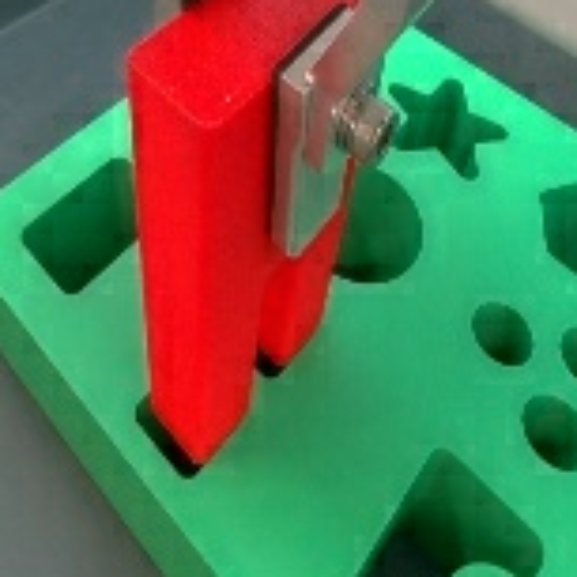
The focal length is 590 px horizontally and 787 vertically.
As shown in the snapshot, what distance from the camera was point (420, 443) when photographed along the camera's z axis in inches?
7.74

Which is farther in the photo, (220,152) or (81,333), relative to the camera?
(81,333)

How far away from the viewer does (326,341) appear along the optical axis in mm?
212

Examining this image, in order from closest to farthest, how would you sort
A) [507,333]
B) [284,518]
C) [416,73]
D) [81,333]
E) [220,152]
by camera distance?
1. [220,152]
2. [284,518]
3. [81,333]
4. [507,333]
5. [416,73]

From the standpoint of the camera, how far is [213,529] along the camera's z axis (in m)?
0.17

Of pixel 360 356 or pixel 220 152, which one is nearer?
pixel 220 152

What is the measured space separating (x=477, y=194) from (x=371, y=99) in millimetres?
161

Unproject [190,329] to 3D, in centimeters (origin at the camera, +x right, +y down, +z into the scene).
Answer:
(-2.5, 0.8, 14.8)

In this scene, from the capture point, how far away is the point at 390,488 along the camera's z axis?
187 mm

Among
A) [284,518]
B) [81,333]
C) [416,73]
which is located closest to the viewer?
[284,518]

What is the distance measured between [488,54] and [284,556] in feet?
0.97

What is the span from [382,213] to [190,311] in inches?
5.69

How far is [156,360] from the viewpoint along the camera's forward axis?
168 mm

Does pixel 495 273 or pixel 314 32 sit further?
pixel 495 273

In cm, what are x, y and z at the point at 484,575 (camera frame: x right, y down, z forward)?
(5.7, 6.3, 17.8)

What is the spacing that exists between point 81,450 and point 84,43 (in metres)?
0.23

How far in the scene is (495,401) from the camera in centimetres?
20.9

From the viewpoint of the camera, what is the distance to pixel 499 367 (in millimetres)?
216

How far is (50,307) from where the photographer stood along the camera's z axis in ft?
0.67

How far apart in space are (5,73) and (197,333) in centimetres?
26.8

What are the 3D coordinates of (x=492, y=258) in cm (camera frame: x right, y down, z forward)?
(8.0, -0.9, 24.3)

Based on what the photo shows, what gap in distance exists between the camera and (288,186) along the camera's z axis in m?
0.13

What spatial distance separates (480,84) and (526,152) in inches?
1.52
